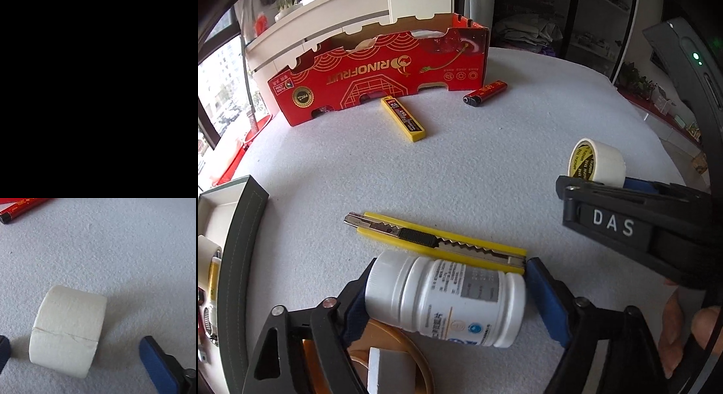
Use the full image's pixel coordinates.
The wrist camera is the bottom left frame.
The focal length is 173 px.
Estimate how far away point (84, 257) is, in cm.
15.1
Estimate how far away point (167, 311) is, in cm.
12.7
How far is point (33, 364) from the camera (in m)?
0.110
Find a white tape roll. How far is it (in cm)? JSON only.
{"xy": [70, 336], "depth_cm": 7.4}
